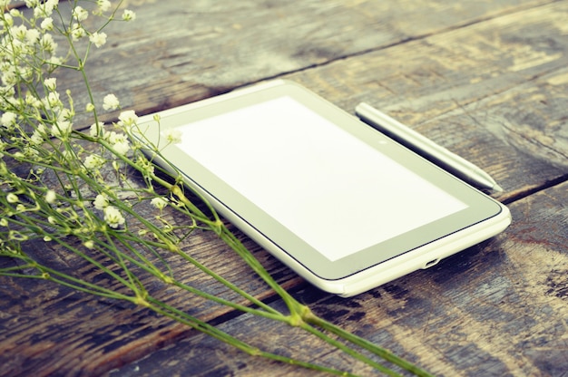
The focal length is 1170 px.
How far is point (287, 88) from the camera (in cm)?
68.7
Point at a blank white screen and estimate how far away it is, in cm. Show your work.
Pixel: (314, 176)
Edge pixels: (181, 127), (450, 214)
Size in the image = sqrt((450 - 181)**2 + (214 - 127)**2) = 283 px
True size ~ 14.6 cm
Distance from the camera = focal length * true size / size in the image = 1170 * 14.6 / 283 = 60.4 cm
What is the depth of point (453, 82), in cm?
75.8
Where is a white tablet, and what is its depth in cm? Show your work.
Pixel: (324, 187)
Edge pixels: (142, 119), (474, 244)
Size in the image = sqrt((474 - 142)**2 + (244 - 119)**2) = 355 px
True size ~ 18.0 cm
Distance from the camera = focal length * true size / size in the image = 1170 * 18.0 / 355 = 59.3 cm
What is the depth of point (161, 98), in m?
0.73
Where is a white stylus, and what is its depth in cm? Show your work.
Pixel: (426, 148)
Edge pixels: (355, 108), (502, 189)
Size in the image = sqrt((502 - 355)**2 + (189 - 108)**2) = 168 px
True size ~ 9.3 cm
Distance from the camera = focal length * true size / size in the image = 1170 * 9.3 / 168 = 64.8 cm
